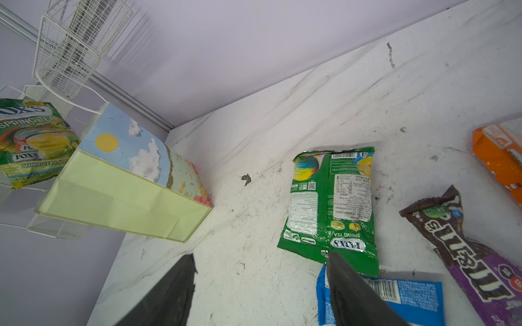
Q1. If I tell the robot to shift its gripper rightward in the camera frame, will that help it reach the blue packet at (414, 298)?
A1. yes

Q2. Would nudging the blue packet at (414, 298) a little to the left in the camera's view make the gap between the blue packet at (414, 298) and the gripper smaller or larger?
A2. smaller

